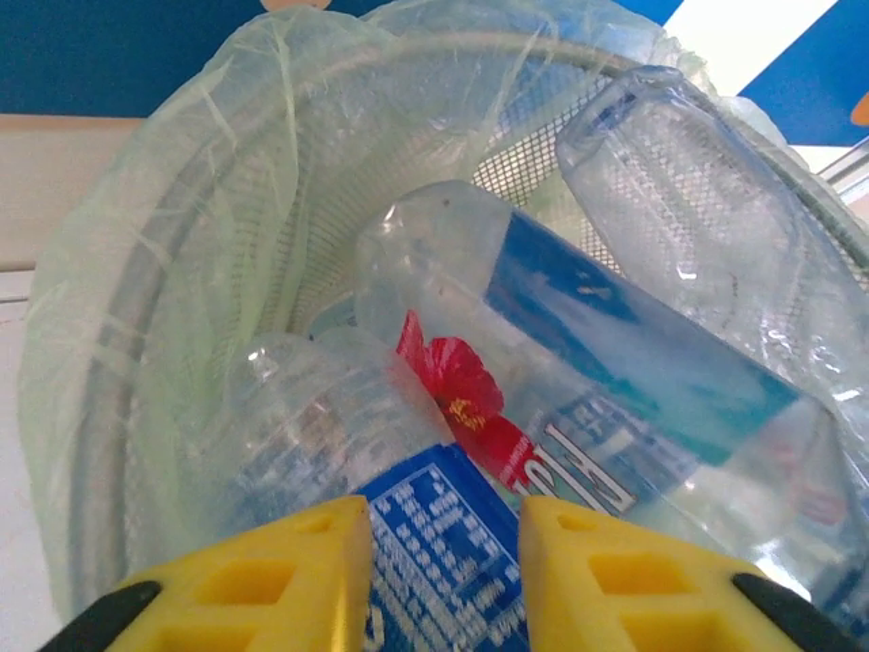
Prompt: Along the viewing direction, how far away is the red flower label at pixel column 466, row 393?
Response: It's roughly 0.146 meters from the lens.

Prompt: how long is the thing, the blue label at pixel column 595, row 332
Response: Somewhere around 0.084 meters.

Prompt: What's the z-distance of the blue label at pixel column 595, row 332 from the camera?
Response: Depth: 0.150 meters.

